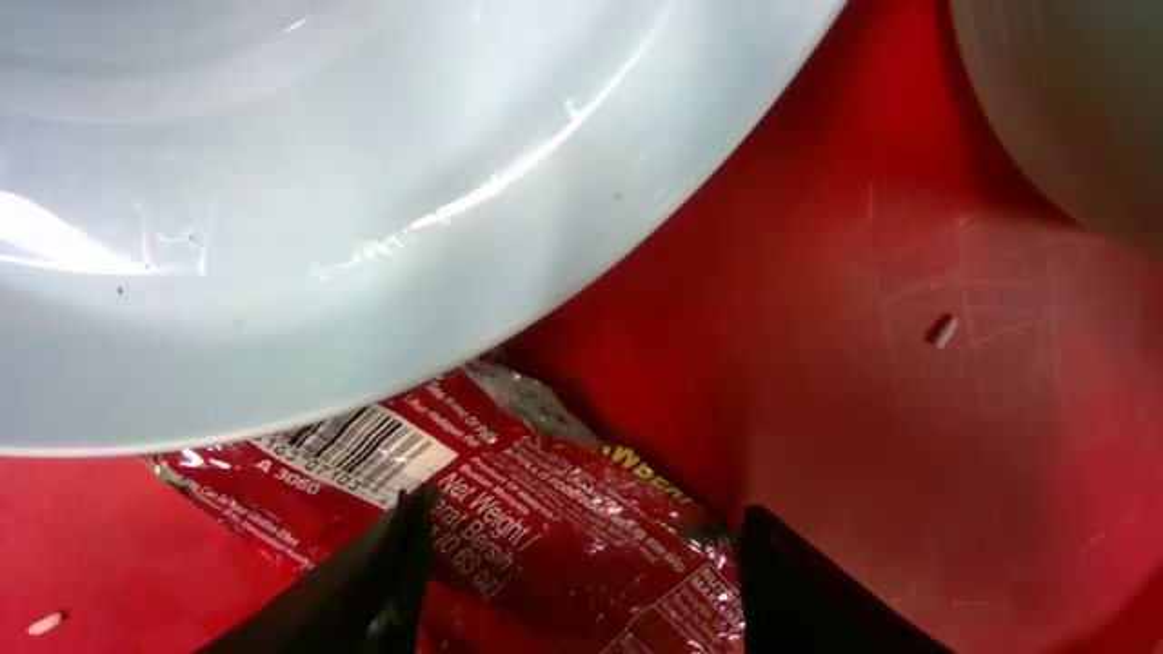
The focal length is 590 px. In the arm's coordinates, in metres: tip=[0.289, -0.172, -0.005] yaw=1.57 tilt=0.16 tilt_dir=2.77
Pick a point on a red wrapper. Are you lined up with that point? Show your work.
Red wrapper: pixel (544, 518)
Going straight down, the gripper lands at: (576, 538)
Gap right in the picture ≈ -0.005 m
Gap up in the picture ≈ 0.005 m
Picture right, in the arm's axes = (cos(yaw), sin(yaw)) = (cos(1.57), sin(1.57)) = (0.001, 1.000)
Picture up, in the arm's axes = (-sin(yaw), cos(yaw)) = (-1.000, 0.001)
Move = gap right × picture right + gap up × picture up = -0.005 × (0.001, 1.000) + 0.005 × (-1.000, 0.001) = (-0.005, -0.005) m
Goal = tip + move = (0.289, -0.172) + (-0.005, -0.005) = (0.284, -0.177) m
Length of the move = √((-0.005)² + (-0.005)²) = 0.007 m
Lined up (within 0.02 m)? 0.007 < 0.02, so yes
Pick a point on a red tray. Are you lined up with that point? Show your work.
Red tray: pixel (911, 327)
Going straight down, the gripper lands at: (576, 538)
Gap right in the picture ≈ 0.052 m
Gap up in the picture ≈ 0.034 m
Picture right, in the arm's axes = (cos(yaw), sin(yaw)) = (cos(1.57), sin(1.57)) = (0.001, 1.000)
Picture up, in the arm's axes = (-sin(yaw), cos(yaw)) = (-1.000, 0.001)
Move = gap right × picture right + gap up × picture up = 0.052 × (0.001, 1.000) + 0.034 × (-1.000, 0.001) = (-0.034, 0.052) m
Goal = tip + move = (0.289, -0.172) + (-0.034, 0.052) = (0.255, -0.120) m
Length of the move = √((-0.034)² + 0.052²) = 0.062 m
Lined up (within 0.02 m)? 0.062 ≥ 0.02, so no
